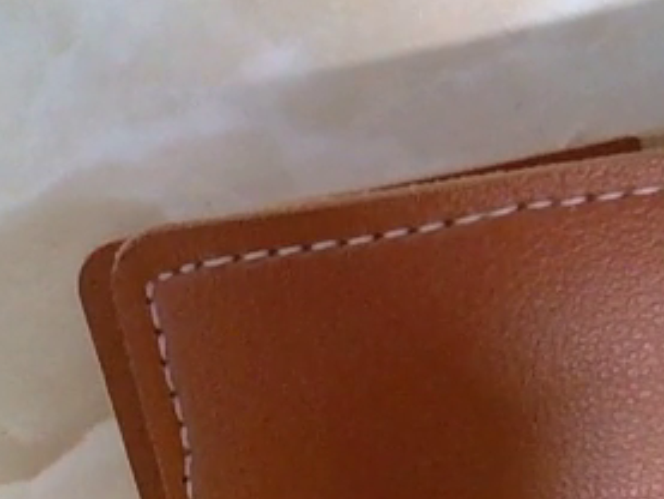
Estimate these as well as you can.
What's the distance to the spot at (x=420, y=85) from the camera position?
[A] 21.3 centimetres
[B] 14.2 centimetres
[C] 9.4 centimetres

C

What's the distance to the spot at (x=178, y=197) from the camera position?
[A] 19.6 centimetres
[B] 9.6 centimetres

B

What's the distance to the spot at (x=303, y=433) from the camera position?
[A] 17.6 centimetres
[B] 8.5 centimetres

B

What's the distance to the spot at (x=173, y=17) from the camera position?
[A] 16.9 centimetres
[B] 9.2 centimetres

B

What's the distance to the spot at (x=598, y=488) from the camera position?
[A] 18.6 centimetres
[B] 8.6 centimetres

B

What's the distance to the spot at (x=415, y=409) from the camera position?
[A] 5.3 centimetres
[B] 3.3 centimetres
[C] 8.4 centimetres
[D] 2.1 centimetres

C

